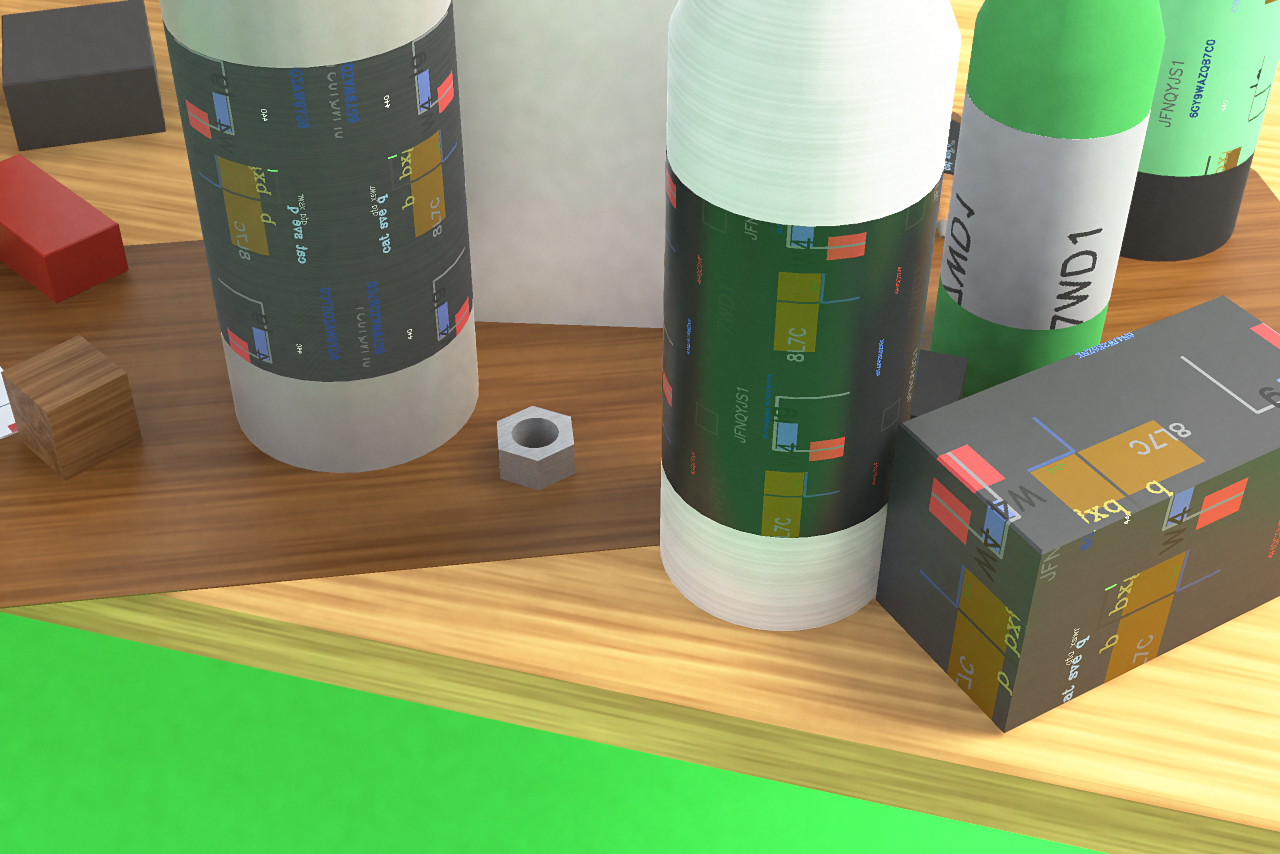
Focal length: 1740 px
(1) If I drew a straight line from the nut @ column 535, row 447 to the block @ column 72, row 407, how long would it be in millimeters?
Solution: 157 millimetres
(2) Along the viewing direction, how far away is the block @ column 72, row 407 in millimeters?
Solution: 583 millimetres
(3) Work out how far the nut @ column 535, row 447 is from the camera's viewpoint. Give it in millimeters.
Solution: 611 millimetres
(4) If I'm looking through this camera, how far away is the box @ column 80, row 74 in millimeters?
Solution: 750 millimetres
